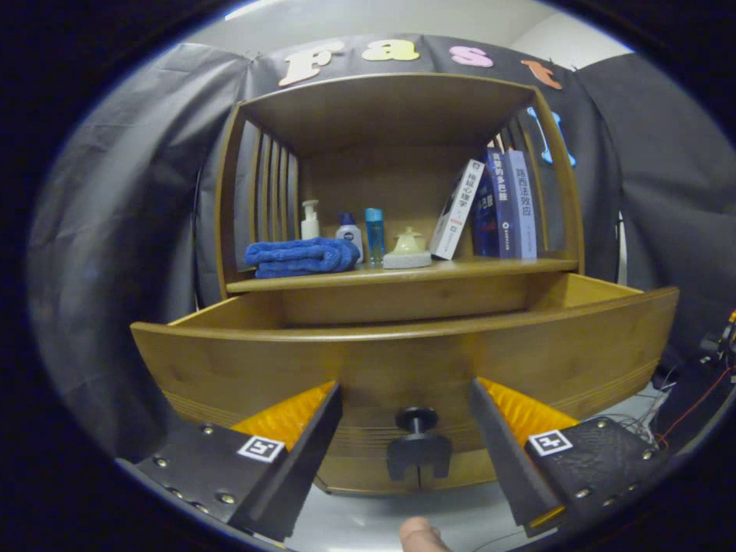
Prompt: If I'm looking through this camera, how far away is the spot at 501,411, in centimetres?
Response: Depth: 9.2 centimetres.

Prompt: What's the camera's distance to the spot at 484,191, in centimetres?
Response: Approximately 49.7 centimetres.

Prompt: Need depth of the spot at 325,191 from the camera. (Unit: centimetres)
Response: That's 68.4 centimetres.

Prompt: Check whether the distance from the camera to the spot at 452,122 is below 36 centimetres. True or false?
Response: false

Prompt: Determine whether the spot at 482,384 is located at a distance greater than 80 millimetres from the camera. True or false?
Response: true

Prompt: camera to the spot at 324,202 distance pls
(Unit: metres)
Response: 0.688 metres from the camera.

